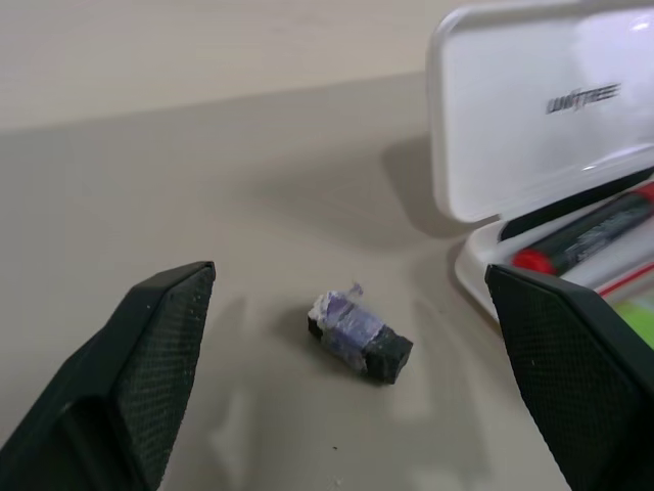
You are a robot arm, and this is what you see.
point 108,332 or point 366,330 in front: point 108,332
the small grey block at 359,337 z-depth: 132 mm
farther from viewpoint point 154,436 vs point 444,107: point 444,107
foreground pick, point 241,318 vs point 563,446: point 563,446
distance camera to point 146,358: 65 mm
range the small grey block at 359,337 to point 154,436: 77 mm
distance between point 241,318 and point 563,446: 106 mm
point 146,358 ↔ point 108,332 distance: 7 mm
